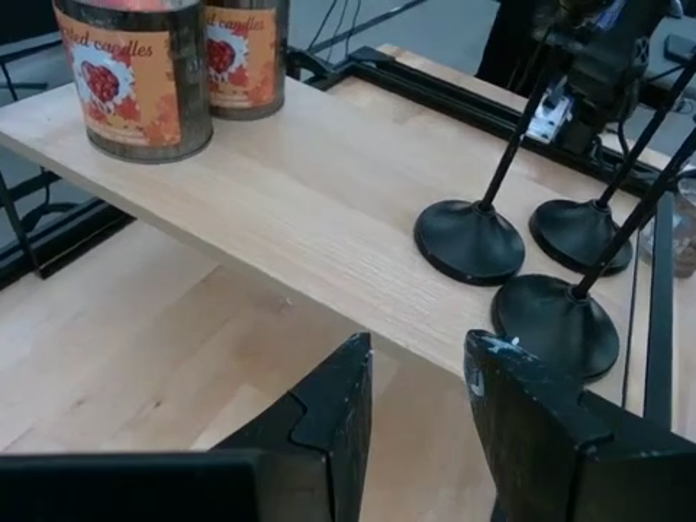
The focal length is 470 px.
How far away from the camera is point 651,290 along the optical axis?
229 mm

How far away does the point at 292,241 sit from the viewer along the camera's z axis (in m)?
0.261

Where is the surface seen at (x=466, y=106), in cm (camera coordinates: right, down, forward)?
(18.2, -23.7, 71.4)

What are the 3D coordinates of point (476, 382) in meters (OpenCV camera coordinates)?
(0.027, 0.025, 0.096)

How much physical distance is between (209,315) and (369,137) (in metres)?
0.194

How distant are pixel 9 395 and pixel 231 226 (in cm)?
20.8

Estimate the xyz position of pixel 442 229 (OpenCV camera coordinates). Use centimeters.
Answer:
(5.5, -1.8, 27.2)

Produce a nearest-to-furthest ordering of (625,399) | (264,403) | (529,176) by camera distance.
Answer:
(625,399) → (264,403) → (529,176)

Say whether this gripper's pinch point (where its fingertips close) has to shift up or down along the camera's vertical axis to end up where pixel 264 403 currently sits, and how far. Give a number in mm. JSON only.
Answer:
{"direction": "down", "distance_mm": 85}

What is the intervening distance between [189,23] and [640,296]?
30.0 cm

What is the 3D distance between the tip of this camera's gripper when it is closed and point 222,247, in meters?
0.165

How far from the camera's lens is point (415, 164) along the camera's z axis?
33.8cm

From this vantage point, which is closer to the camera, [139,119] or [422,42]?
[139,119]

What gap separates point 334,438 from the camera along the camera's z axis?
0.062m

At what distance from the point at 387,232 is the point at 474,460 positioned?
188 millimetres

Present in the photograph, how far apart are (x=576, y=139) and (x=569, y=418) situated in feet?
2.304

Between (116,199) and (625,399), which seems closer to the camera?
(625,399)

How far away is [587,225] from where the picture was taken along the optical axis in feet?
0.938

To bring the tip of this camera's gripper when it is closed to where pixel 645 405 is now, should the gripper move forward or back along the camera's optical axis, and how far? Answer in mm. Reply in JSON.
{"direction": "forward", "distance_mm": 72}

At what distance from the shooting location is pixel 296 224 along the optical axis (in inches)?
10.69

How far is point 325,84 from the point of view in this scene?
70.6 centimetres

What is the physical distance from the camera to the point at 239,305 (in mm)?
407

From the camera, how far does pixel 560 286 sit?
0.246 metres

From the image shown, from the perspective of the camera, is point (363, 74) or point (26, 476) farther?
point (363, 74)

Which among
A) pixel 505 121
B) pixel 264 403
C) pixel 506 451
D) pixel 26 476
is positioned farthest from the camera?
pixel 505 121

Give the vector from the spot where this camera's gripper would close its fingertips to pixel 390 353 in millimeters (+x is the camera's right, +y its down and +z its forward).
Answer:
(5, 25, 119)

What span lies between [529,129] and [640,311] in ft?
1.623
